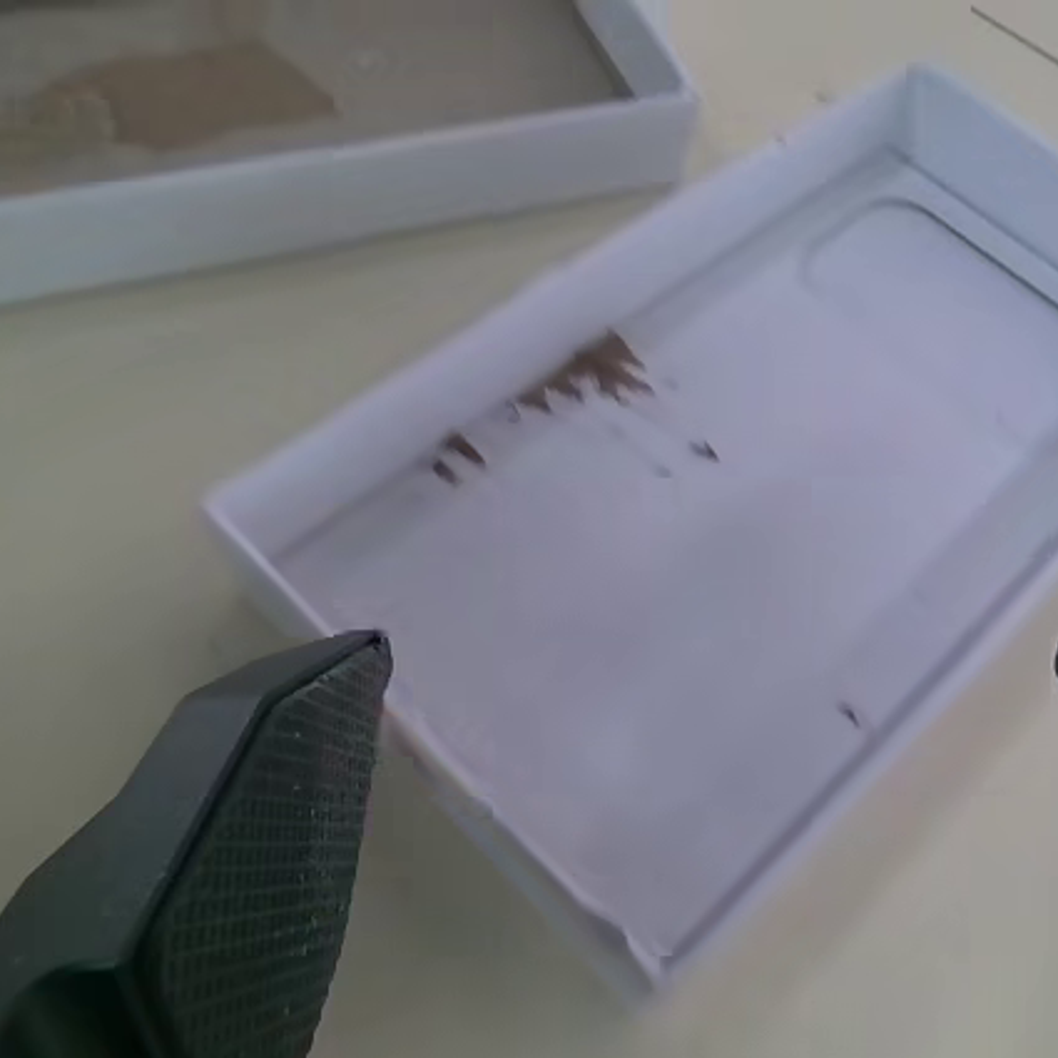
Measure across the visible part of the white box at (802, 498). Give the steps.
Actual span ≈ 10.8 cm
Edge pixels: (573, 263), (973, 673)
Span in the image = √((973 − 573)² + (673 − 263)²) = 573 px
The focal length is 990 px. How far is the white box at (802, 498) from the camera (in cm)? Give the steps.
Depth = focal length × actual span / span in the image = 990 × 10.8 / 573 = 18.7 cm
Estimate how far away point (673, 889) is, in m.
0.152
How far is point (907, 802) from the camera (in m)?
0.166
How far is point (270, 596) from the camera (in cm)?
15.7
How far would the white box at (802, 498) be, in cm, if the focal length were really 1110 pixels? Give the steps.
Depth = focal length × actual span / span in the image = 1110 × 10.8 / 573 = 20.9 cm
